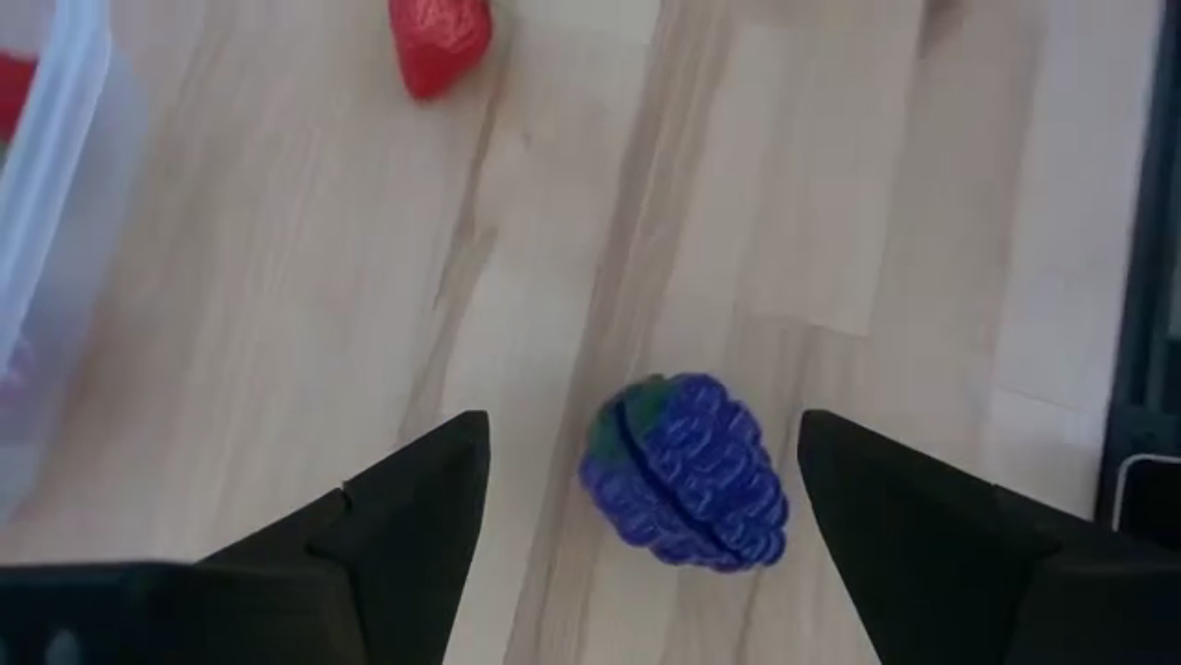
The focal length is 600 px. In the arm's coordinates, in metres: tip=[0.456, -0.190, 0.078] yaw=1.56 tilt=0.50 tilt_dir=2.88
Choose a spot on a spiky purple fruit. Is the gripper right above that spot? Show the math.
Spiky purple fruit: pixel (685, 473)
Where the gripper would land: (613, 436)
Gap right in the image: about 0.017 m
Gap up in the image: about -0.009 m
Image right, in the arm's axes = (cos(yaw), sin(yaw)) = (cos(1.56), sin(1.56)) = (0.011, 1.000)
Image up, in the arm's axes = (-sin(yaw), cos(yaw)) = (-1.000, 0.011)
Move = gap right * image right + gap up * image up = 0.017 * (0.011, 1.000) + (-0.009) * (-1.000, 0.011) = (0.009, 0.017) m
Target = tip + move = (0.456, -0.190) + (0.009, 0.017) = (0.465, -0.173) m
Distance to move = sqrt(0.009^2 + 0.017^2) = 0.019 m
Lined up (within 0.02 m)? 0.019 < 0.02, so yes
